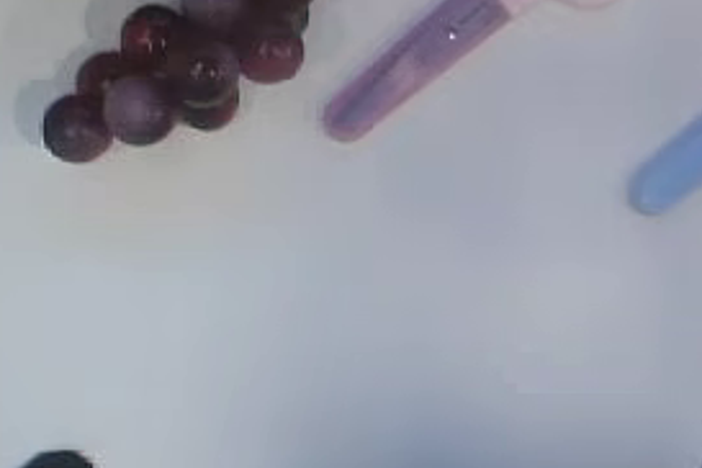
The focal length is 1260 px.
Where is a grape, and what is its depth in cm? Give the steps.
Pixel: (73, 129)
Edges: (67, 99), (84, 161)
Size in the image = √((84 − 67)² + (161 − 99)²) = 64 px
Actual size ≈ 1.6 cm
Depth = focal length × actual size ÷ size in the image = 1260 × 1.6 ÷ 64 = 31.5 cm
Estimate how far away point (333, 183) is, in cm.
37.0
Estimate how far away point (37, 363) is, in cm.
33.8
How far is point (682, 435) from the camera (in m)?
0.406
